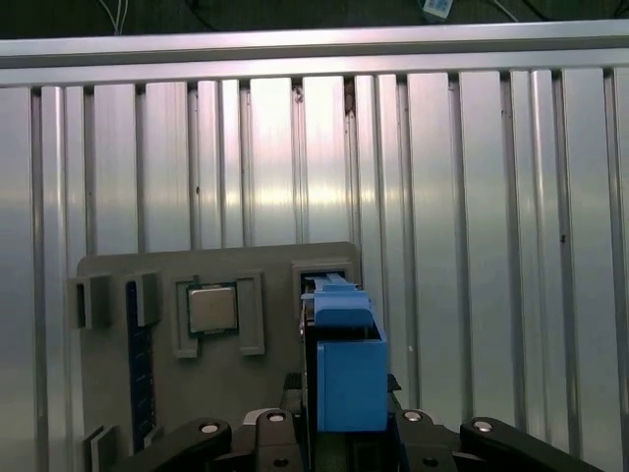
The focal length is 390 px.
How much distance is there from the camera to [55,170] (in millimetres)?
295

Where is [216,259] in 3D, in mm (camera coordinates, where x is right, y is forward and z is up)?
(-69, 284, -14)

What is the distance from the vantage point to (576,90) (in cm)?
29.8

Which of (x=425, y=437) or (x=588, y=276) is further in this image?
(x=588, y=276)

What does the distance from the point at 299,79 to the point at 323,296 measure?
22.3 cm

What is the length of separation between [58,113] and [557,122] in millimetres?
386

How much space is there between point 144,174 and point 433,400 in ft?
0.911

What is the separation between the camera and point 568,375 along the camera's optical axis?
29.4cm

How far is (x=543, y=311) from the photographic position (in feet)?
0.967

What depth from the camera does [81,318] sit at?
0.263 meters

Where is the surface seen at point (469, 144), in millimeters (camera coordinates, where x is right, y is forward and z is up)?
(121, 298, 74)

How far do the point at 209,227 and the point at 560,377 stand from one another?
289 millimetres

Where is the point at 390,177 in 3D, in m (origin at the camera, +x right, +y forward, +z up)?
(0.060, 0.296, 0.048)

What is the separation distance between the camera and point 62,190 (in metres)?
0.295

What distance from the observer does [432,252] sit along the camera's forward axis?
295 millimetres

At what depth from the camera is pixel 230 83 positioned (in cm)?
29.7

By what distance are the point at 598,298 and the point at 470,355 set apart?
0.108m

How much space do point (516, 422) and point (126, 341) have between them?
297mm

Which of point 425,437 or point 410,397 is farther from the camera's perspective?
point 410,397

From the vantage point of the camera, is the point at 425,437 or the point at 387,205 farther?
the point at 387,205

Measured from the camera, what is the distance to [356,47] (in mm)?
298
